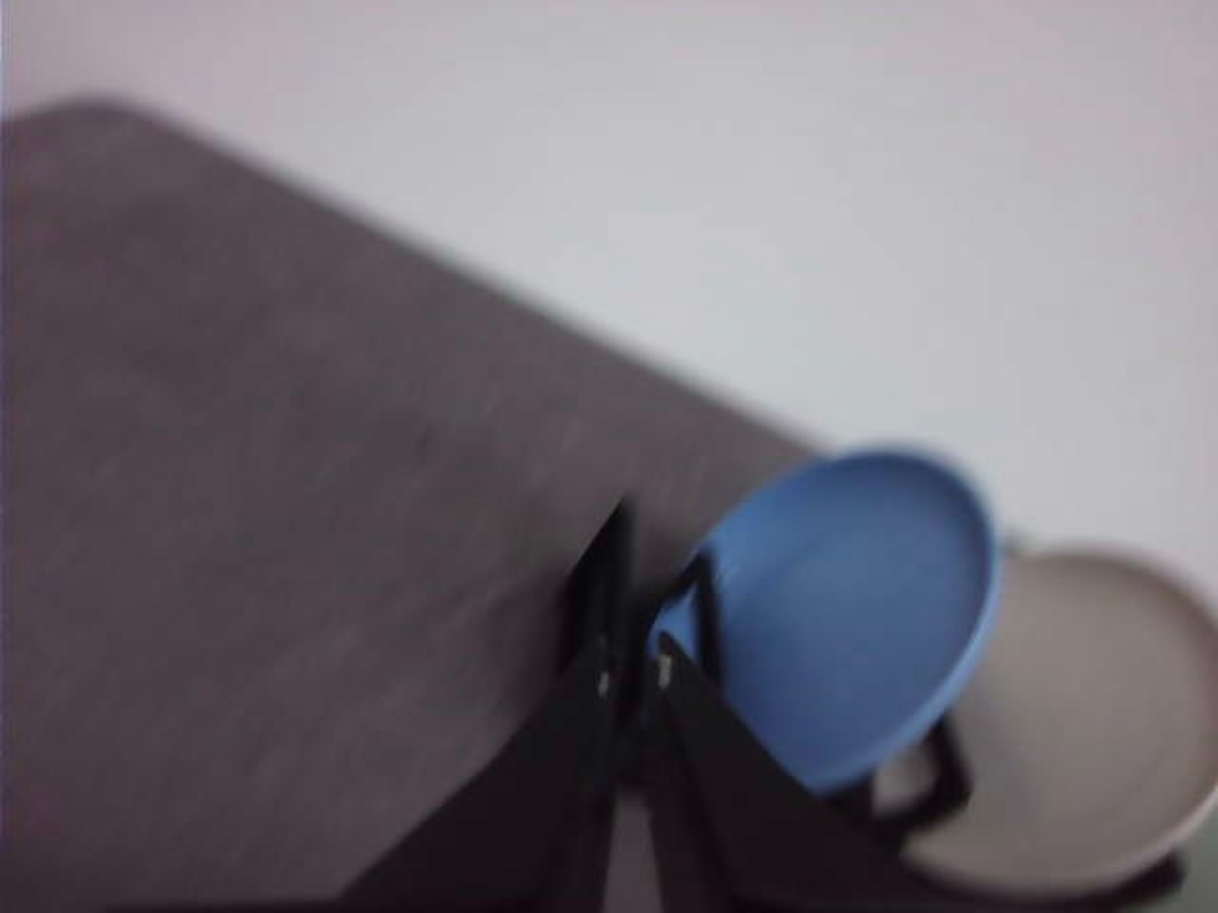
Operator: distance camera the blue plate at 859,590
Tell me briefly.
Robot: Its depth is about 43.6 centimetres.
